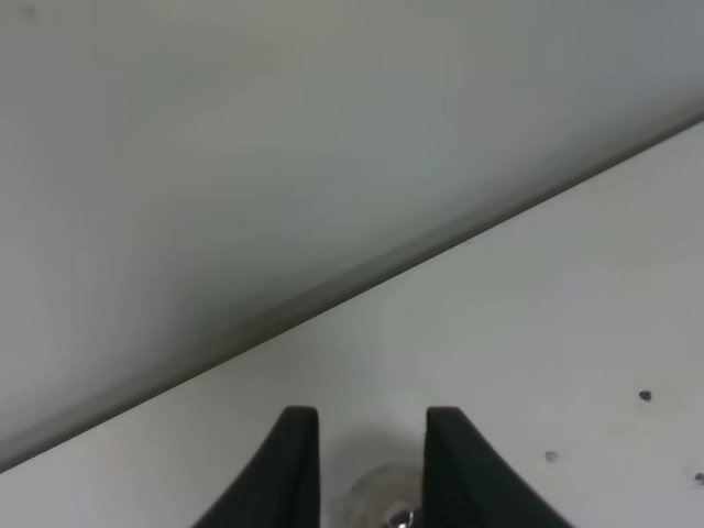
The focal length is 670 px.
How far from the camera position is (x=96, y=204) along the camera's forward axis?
0.42 m

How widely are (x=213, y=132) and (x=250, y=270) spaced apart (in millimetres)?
169

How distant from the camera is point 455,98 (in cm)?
53.9

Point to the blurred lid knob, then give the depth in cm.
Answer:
[387, 509], 50.1 cm

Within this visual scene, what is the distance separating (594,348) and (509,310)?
7.5 centimetres

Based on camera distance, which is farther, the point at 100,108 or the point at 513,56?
the point at 513,56

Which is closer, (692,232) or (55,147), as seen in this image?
(55,147)

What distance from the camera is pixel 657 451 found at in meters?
0.51

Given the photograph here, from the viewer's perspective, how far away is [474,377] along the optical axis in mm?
559

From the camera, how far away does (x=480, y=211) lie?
0.70m

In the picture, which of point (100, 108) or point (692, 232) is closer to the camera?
point (100, 108)

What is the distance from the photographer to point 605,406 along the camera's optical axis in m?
0.53

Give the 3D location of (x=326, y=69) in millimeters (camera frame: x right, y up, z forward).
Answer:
(-16, 126, 447)

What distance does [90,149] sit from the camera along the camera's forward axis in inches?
15.32

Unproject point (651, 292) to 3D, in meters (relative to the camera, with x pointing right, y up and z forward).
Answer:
(0.258, -0.028, 0.579)

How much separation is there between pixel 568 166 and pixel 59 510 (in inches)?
22.66

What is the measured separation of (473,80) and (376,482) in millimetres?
324

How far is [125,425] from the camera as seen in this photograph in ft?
1.87
